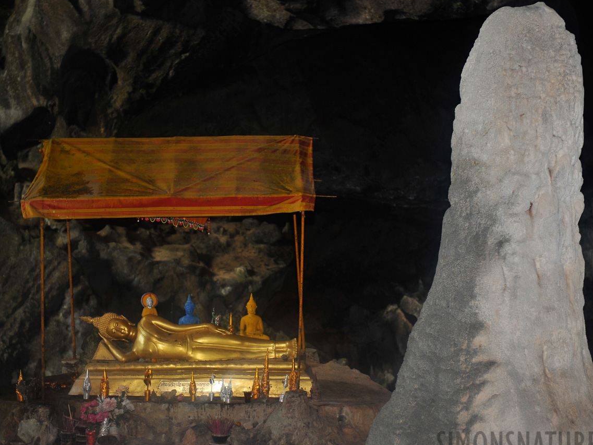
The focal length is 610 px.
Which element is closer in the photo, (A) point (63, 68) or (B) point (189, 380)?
(B) point (189, 380)

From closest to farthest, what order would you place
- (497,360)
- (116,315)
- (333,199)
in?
1. (497,360)
2. (116,315)
3. (333,199)

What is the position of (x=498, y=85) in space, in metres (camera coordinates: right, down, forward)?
(1.11, -0.75, 3.39)

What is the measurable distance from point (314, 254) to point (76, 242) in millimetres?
4668

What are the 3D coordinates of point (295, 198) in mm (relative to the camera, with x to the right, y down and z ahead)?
(-13, -279, 7105)

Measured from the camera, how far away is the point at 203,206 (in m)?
7.29

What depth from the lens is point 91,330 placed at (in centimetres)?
1053

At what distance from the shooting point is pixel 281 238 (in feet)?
39.1

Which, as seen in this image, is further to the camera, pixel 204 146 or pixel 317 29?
pixel 317 29

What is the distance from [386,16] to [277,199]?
3.36m

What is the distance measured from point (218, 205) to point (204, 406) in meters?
2.32

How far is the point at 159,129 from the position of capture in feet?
35.4

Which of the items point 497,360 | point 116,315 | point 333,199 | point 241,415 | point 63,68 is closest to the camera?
point 497,360

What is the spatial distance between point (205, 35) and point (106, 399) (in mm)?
5809

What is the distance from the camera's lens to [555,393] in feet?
10.5

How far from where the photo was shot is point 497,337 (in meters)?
3.23

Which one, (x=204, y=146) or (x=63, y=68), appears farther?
(x=63, y=68)

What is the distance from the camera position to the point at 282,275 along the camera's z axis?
1191 centimetres

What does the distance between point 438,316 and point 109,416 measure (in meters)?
4.24

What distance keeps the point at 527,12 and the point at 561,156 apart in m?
0.83

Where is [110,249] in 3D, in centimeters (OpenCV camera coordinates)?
(-337, 49, 1096)

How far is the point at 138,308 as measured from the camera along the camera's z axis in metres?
11.3

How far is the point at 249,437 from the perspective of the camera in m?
6.25
